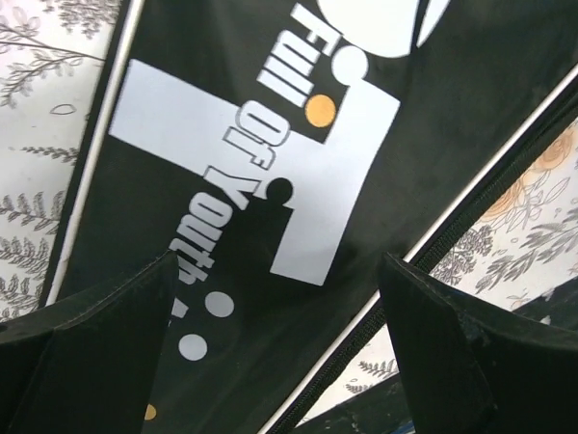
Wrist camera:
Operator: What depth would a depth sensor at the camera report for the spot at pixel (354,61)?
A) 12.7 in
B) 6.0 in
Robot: B)
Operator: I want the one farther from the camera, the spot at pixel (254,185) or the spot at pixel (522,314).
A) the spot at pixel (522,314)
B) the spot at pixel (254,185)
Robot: A)
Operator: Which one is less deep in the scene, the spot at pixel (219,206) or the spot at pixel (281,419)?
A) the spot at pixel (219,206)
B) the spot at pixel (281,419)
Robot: A)
